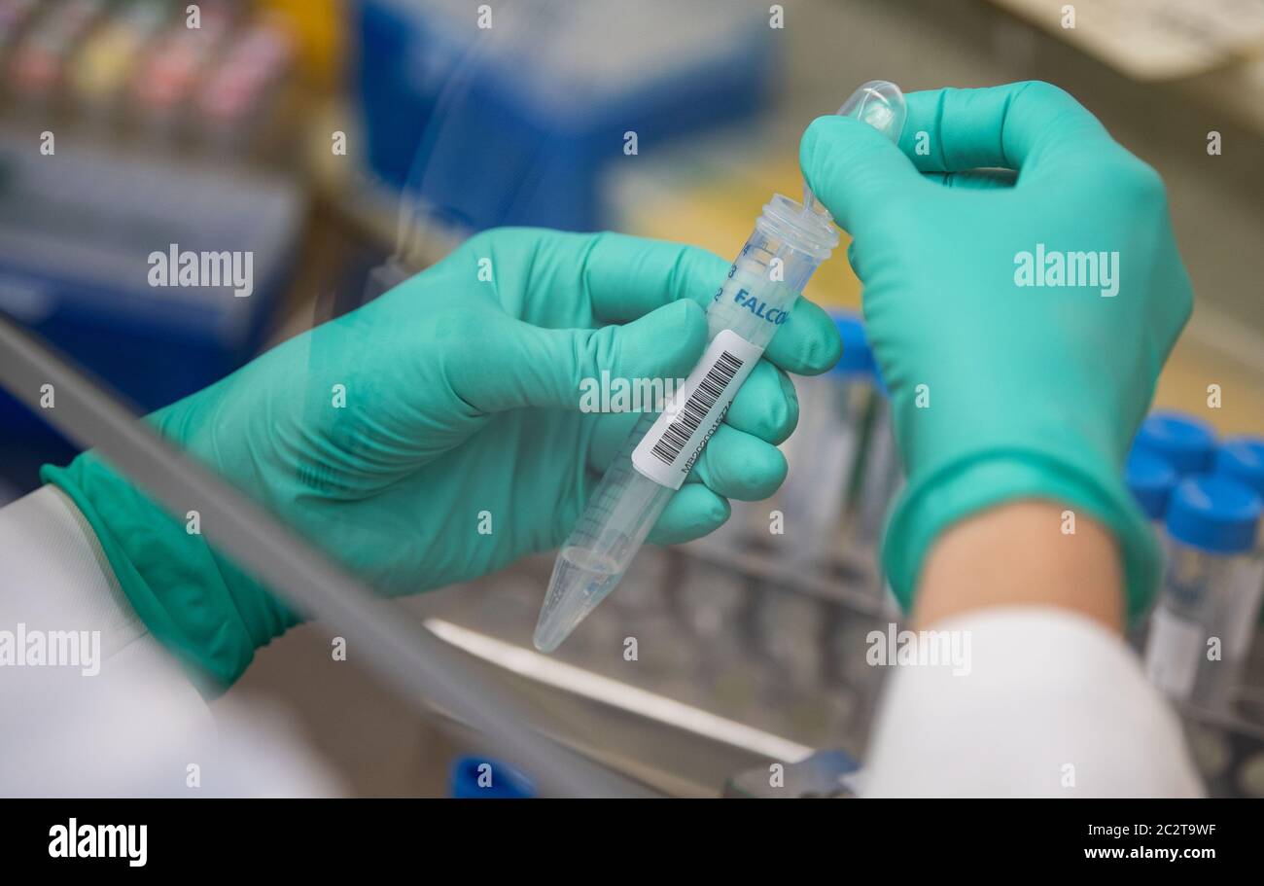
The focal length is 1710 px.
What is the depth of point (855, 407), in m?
0.43
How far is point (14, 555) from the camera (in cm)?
35.7
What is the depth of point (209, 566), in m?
0.36
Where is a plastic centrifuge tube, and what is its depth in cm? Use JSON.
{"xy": [702, 393], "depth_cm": 32.7}
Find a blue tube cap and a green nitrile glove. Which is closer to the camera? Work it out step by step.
Blue tube cap: at (1178, 442), depth ≈ 40.8 cm
Green nitrile glove: at (449, 426), depth ≈ 35.7 cm
Compare the depths: 35.7 < 40.8
Closer: green nitrile glove
